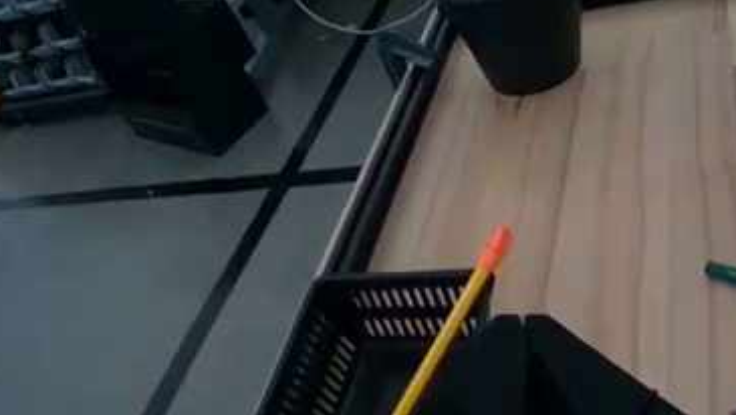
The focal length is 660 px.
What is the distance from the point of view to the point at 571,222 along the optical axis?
0.411 meters

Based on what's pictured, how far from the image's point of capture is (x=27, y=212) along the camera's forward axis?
2711mm

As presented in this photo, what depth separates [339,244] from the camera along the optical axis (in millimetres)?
458

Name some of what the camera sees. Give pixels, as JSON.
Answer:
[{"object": "yellow pencil", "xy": [438, 343]}]

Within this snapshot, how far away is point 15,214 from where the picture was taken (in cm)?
273.3

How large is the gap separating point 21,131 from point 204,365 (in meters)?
2.130

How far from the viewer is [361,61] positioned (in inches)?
101.53

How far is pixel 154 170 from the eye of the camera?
257.4 centimetres

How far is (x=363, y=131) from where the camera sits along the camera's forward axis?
7.272 feet

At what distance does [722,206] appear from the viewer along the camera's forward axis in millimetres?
370

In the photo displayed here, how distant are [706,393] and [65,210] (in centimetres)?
261.9

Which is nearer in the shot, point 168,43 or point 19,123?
point 168,43

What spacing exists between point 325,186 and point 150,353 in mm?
684

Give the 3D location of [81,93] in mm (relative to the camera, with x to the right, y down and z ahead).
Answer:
(-1187, -476, 3000)

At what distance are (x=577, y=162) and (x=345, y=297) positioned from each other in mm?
192

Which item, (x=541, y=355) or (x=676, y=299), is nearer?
(x=541, y=355)

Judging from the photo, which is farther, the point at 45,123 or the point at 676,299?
the point at 45,123

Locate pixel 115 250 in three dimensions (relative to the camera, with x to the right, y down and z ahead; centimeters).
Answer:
(-80.2, 14.4, 226.3)
